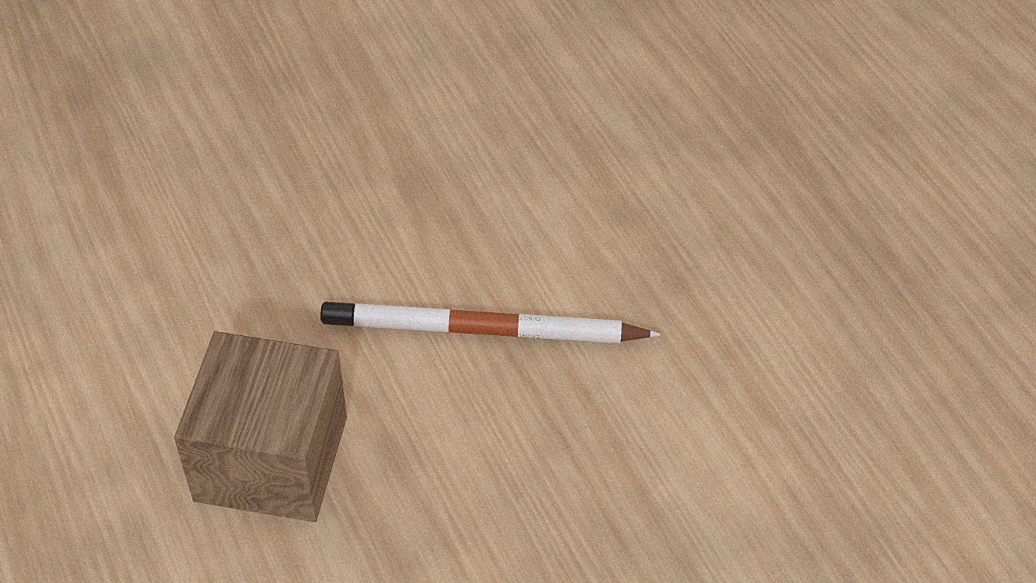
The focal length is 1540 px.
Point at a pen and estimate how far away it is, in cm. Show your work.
Position in the image: (481, 322)
Edge pixels: (320, 312), (659, 334)
Span in the image = sqrt((659 - 320)**2 + (334 - 312)**2) = 340 px
Real span ~ 14.4 cm
Distance from the camera = focal length * real span / span in the image = 1540 * 14.4 / 340 = 65.2 cm
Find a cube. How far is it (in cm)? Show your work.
Position in the image: (263, 426)
Edge pixels: (246, 510), (275, 340)
Span in the image = sqrt((275 - 246)**2 + (510 - 340)**2) = 172 px
Real span ~ 6.8 cm
Distance from the camera = focal length * real span / span in the image = 1540 * 6.8 / 172 = 60.9 cm
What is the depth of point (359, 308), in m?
0.654
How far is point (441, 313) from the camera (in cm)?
65.3
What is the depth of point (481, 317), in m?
0.652
